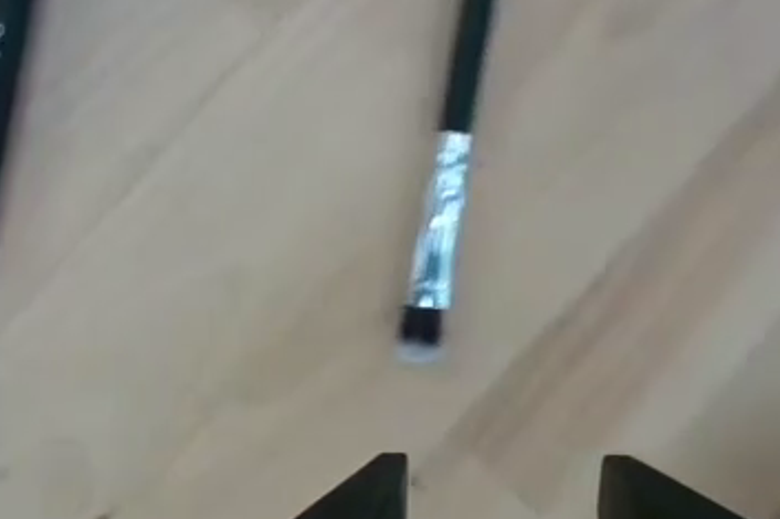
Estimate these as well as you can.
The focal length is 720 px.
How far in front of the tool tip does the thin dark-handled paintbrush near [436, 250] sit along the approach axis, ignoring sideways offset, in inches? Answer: Approx. 2.8 inches.
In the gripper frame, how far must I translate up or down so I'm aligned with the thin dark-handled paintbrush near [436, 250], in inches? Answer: Up: 0.9 inches.
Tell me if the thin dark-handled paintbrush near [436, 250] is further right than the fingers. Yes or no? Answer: no
